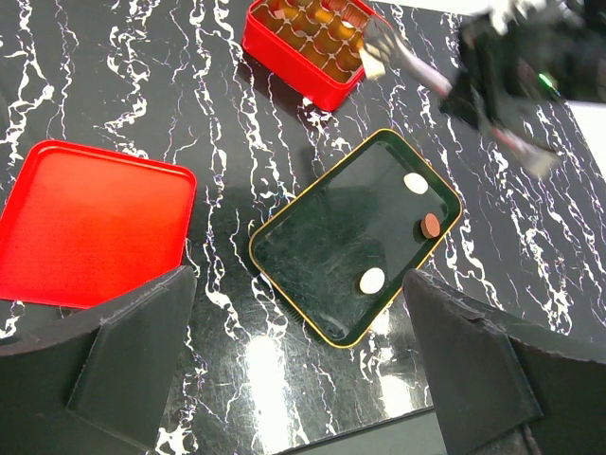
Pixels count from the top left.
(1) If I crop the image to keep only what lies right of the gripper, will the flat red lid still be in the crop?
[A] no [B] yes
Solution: A
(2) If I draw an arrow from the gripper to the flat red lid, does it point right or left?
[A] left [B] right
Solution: A
